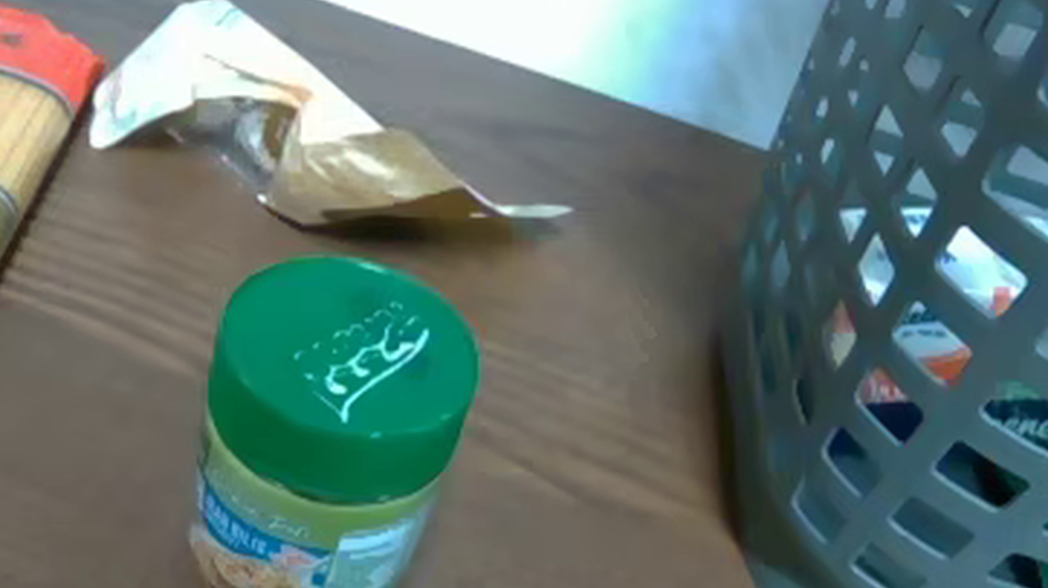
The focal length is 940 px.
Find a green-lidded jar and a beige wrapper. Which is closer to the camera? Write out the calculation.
Green-lidded jar: at (345, 354), depth ≈ 22.8 cm
Beige wrapper: at (218, 88), depth ≈ 40.7 cm
Comparison: 22.8 < 40.7
Closer to the camera: green-lidded jar
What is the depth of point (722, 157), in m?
0.59
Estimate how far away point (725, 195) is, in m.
0.55
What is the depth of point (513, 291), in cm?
41.7
